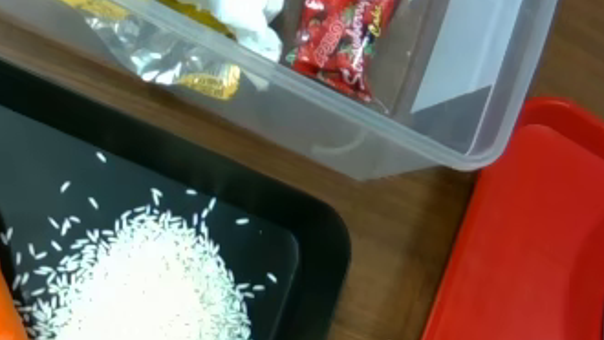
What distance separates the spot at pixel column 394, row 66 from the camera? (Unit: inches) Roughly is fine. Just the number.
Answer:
15
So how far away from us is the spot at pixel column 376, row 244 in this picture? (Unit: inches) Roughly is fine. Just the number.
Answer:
14
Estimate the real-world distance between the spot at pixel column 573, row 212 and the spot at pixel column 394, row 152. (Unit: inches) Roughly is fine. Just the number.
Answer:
7
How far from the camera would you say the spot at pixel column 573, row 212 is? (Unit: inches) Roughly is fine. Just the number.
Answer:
16
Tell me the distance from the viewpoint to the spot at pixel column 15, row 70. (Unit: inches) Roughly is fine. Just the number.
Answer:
10
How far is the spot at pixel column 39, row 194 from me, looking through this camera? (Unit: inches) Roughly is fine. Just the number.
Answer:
11
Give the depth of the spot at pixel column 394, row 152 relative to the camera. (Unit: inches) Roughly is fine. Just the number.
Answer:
11
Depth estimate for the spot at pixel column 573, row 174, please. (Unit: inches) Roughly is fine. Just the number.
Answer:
16
